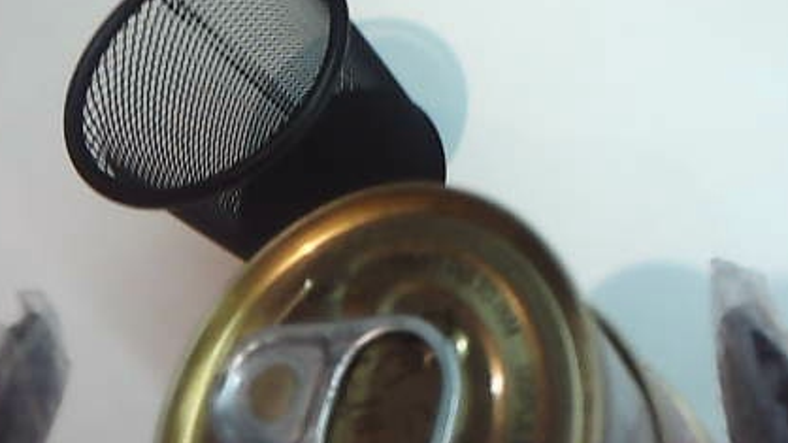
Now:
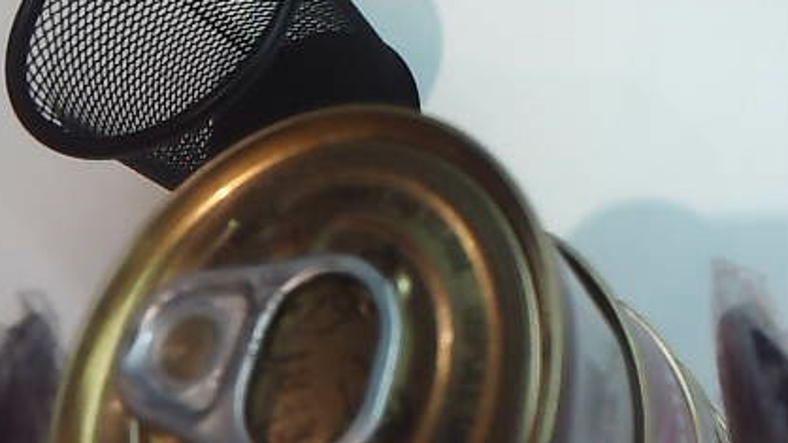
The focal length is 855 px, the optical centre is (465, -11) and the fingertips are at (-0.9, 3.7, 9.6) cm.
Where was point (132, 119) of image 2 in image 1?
[180, 173]
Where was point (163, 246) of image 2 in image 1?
[245, 301]
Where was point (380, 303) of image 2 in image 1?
[442, 360]
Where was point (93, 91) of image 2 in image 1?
[146, 145]
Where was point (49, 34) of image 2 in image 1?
[104, 89]
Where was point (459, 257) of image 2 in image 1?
[509, 322]
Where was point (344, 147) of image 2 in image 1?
[406, 220]
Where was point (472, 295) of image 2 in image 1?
[521, 356]
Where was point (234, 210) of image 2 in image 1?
[309, 271]
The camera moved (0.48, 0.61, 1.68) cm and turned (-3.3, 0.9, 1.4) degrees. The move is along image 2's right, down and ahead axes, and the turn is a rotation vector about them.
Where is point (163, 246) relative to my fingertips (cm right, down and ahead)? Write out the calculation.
Match in image 1: (245, 301)
Lens distortion: small
Corrected for the turn = (245, 301) rotated by (3.3, -0.9, -1.4) degrees = (242, 253)
Disparity in x = 242 - 163 = 79 px
Pixels from centre = 242 - 465 = -223 px
Depth = (focal length × move right - pixels from centre × move ahead) / disparity = (855 × 0.48 - (-223) × 1.68) / 79 = (410.4 - (-374.64)) / 79 = 785.04 / 79 = 9.9 cm
Right of the camera = (x - centre x) × depth / focal length = (163 - 465) × 9.9 / 855 = -3.5 cm
Down from the camera = (y - centre y) × depth / focal length = (246 - (-11)) × 9.9 / 855 = 3.0 cm
From the fingertips = (right, down, depth) - fingertips = (-3.5, 3.0, 9.9) - (-0.9, 3.7, 9.6) = (-2.6, -0.7, 0.3) cm
Would closing now pinch that exact spot? maybe
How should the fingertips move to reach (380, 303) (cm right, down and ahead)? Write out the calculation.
Match in image 1: (442, 360)
Lens distortion: small
Corrected for the turn = (442, 360) rotated by (3.3, -0.9, -1.4) degrees = (438, 304)
Disparity in x = 438 - 380 = 58 px
Pixels from centre = 438 - 465 = -27 px
Depth = (focal length × move right - pixels from centre × move ahead) / disparity = (855 × 0.48 - (-27) × 1.68) / 58 = (410.4 - (-45.36)) / 58 = 455.76 / 58 = 7.9 cm
Right of the camera = (x - centre x) × depth / focal length = (380 - 465) × 7.9 / 855 = -0.8 cm
Down from the camera = (y - centre y) × depth / focal length = (303 - (-11)) × 7.9 / 855 = 2.9 cm
From the fingertips = (right, down, depth) - fingertips = (-0.8, 2.9, 7.9) - (-0.9, 3.7, 9.6) = (0.1, -0.8, -1.7) cm
Would closing now pinch that exact spot? maybe
